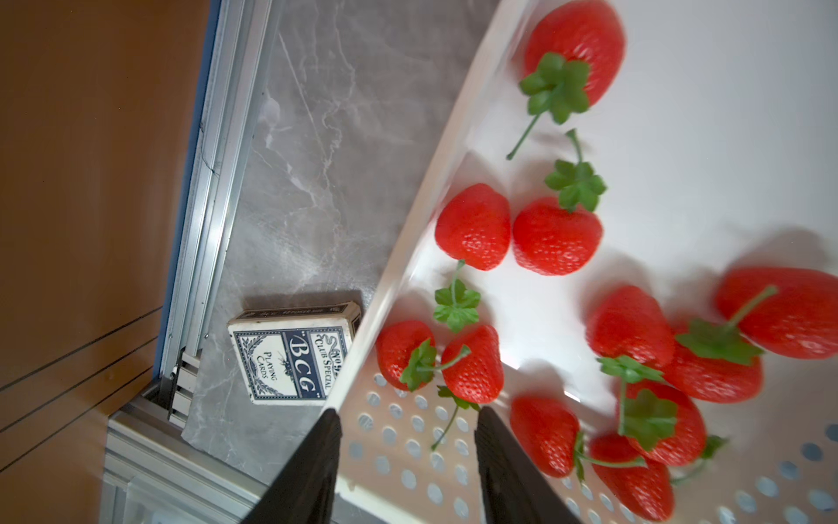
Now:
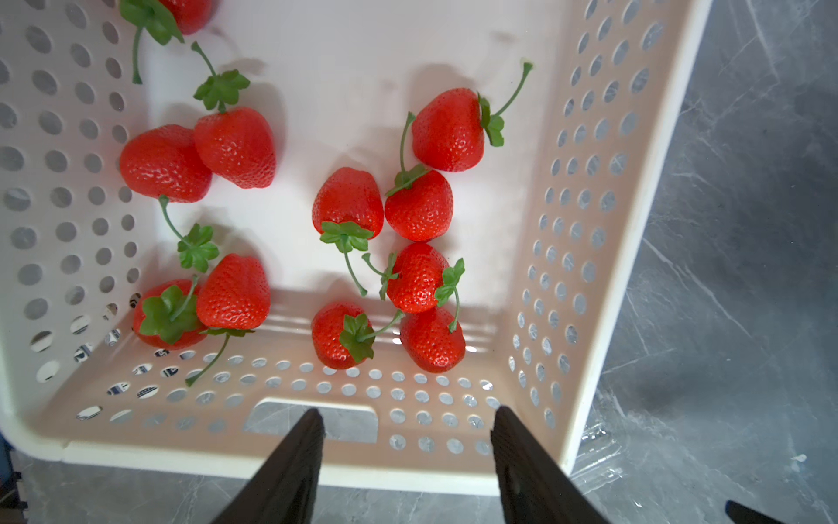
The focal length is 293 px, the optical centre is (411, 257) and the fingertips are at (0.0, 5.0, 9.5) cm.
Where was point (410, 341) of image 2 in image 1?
[630, 480]
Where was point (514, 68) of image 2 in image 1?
out of view
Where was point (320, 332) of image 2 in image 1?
[537, 428]
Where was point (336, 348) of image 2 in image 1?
[554, 455]
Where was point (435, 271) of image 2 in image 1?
[701, 436]
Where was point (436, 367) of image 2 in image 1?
[645, 513]
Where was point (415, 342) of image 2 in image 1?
[635, 484]
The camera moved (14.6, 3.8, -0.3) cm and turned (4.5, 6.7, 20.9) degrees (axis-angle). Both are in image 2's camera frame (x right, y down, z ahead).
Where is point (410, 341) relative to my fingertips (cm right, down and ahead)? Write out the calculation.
In image 1: (630, 480)
Lens distortion: small
Corrected for the turn = (630, 480) rotated by (-4.5, -6.7, -20.9) degrees = (655, 410)
Parallax in x = 655 - 410 = 245 px
Pixels from centre = 655 - 411 = 244 px
Depth = (focal length * move right - pixels from centre * move ahead) / parallax = (293 * 14.6 - 244 * (-0.3)) / 245 = (4277.8 - (-73.2)) / 245 = 4351 / 245 = 17.8 cm
Right of the camera ≈ -0.1 cm
Down from the camera ≈ 4.8 cm
Offset = (right, down, depth) - fingertips = (-0.1, 4.8, 17.8) - (0.0, 5.0, 9.5) = (-0.1, -0.2, 8.3) cm
Between the fingers? no
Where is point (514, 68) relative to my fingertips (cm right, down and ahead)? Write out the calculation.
In image 1: out of view, so can't triangulate
Estimated depth ≈ 17.3 cm
Right of the camera ≈ 6.1 cm
Down from the camera ≈ -10.5 cm
Offset = (right, down, depth) - fingertips = (6.1, -10.5, 17.3) - (0.0, 5.0, 9.5) = (6.1, -15.5, 7.8) cm
Between the fingers? no
